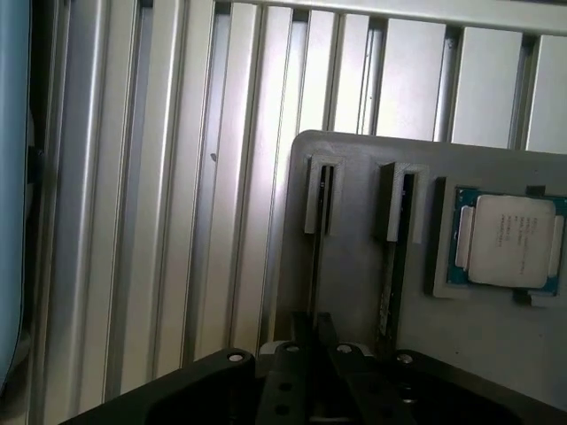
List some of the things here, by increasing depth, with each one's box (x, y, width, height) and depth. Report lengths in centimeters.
1. CPU processor chip: [469, 195, 86, 93]; 16.1 cm
2. gray plastic tray: [276, 132, 291, 278]; 17.5 cm

